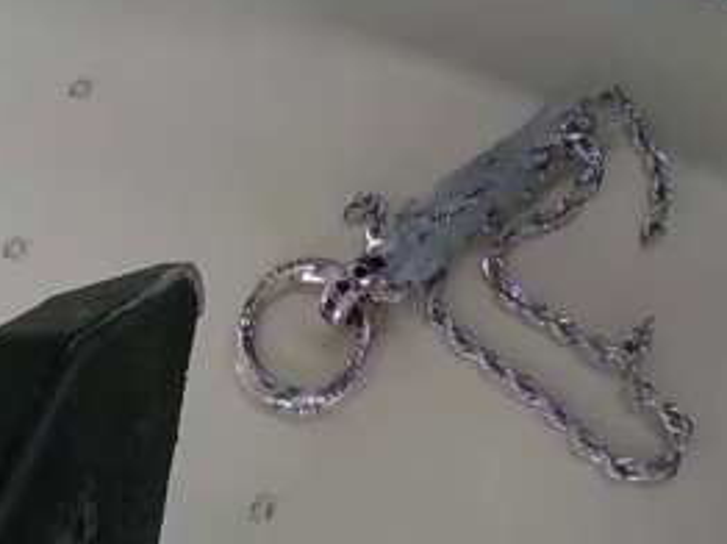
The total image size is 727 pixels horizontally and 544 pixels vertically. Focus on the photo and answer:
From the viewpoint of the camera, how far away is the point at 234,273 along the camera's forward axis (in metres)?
0.157

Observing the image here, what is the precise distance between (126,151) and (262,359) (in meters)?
0.040

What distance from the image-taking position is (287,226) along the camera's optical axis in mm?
157

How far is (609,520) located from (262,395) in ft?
0.159

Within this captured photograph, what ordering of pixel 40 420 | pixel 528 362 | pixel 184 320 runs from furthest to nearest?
1. pixel 528 362
2. pixel 184 320
3. pixel 40 420

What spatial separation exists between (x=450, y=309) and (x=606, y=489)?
31 millimetres

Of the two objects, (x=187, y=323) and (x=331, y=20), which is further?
(x=331, y=20)

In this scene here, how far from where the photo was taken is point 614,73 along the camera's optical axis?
0.495ft

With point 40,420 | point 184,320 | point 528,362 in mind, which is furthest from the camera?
point 528,362

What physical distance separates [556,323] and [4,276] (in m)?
0.081

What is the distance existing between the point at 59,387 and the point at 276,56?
0.329ft

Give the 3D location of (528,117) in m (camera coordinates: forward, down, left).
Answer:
(0.153, -0.022, -0.024)

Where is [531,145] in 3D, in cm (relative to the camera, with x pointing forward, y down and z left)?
(15.0, -1.8, -2.4)

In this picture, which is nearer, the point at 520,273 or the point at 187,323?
the point at 187,323

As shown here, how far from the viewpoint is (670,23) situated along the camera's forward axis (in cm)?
15.1

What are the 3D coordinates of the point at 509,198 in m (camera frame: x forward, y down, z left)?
(0.149, -0.010, -0.020)

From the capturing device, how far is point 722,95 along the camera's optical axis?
14.6 centimetres

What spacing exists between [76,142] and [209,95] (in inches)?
0.85

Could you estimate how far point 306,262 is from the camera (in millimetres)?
153

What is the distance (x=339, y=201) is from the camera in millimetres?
156

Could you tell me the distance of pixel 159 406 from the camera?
93 mm

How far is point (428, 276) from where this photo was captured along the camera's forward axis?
149 mm
